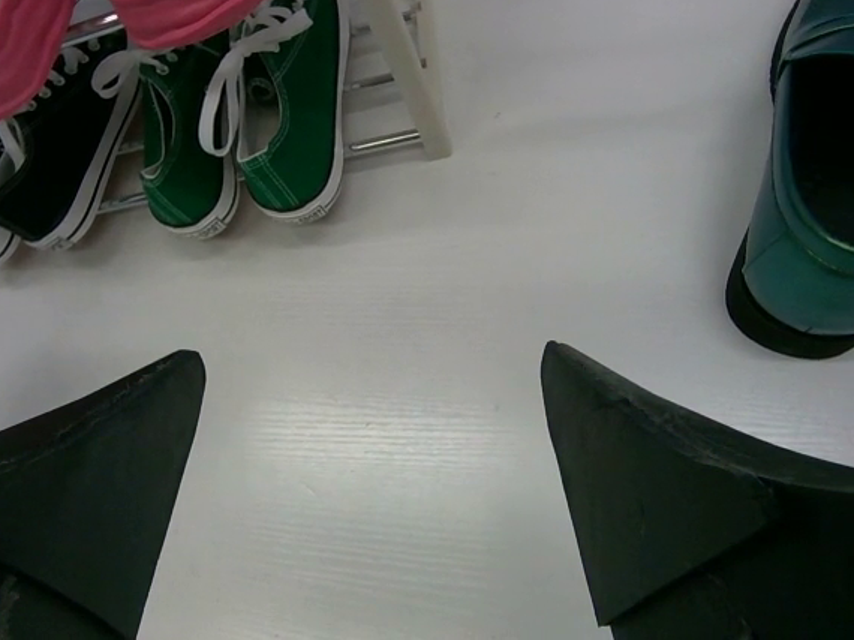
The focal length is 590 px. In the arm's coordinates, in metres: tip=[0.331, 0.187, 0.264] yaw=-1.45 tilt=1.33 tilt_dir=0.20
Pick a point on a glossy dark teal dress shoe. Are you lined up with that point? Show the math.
Glossy dark teal dress shoe: pixel (799, 273)
Going straight down, the gripper lands at: (510, 477)
Error right in the image ≈ 0.153 m
Error up in the image ≈ 0.072 m
Image right, in the arm's axes = (cos(yaw), sin(yaw)) = (cos(-1.45), sin(-1.45)) = (0.121, -0.993)
Image up, in the arm's axes = (-sin(yaw), cos(yaw)) = (0.993, 0.121)
Move = error right * image right + error up * image up = 0.153 * (0.121, -0.993) + 0.072 * (0.993, 0.121) = (0.090, -0.143) m
Target = tip + move = (0.331, 0.187) + (0.090, -0.143) = (0.421, 0.044) m
Distance to move = sqrt(0.090^2 + (-0.143)^2) = 0.169 m
Lined up (within 0.02 m)? 0.169 >= 0.02, so no
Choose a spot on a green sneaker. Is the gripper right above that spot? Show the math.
Green sneaker: pixel (292, 39)
Going straight down, the gripper lands at: (510, 477)
Error right in the image ≈ -0.111 m
Error up in the image ≈ 0.292 m
Image right, in the arm's axes = (cos(yaw), sin(yaw)) = (cos(-1.45), sin(-1.45)) = (0.121, -0.993)
Image up, in the arm's axes = (-sin(yaw), cos(yaw)) = (0.993, 0.121)
Move = error right * image right + error up * image up = -0.111 * (0.121, -0.993) + 0.292 * (0.993, 0.121) = (0.277, 0.146) m
Target = tip + move = (0.331, 0.187) + (0.277, 0.146) = (0.608, 0.333) m
Distance to move = sqrt(0.277^2 + 0.146^2) = 0.313 m
Lined up (within 0.02 m)? 0.313 >= 0.02, so no
